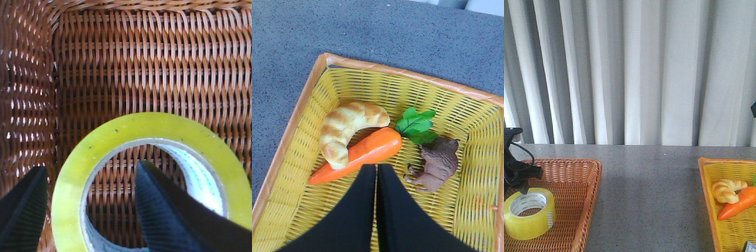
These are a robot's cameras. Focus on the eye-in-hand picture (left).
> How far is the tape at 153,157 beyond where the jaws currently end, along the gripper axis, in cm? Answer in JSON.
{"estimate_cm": 7.4}
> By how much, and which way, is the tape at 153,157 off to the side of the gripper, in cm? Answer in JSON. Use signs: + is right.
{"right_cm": 4.4}
